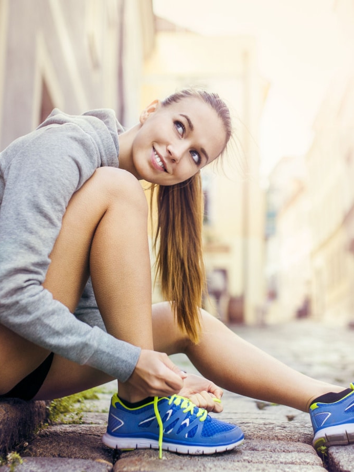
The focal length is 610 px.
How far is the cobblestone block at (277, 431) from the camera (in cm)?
197.6
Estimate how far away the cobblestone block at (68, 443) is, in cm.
166.9
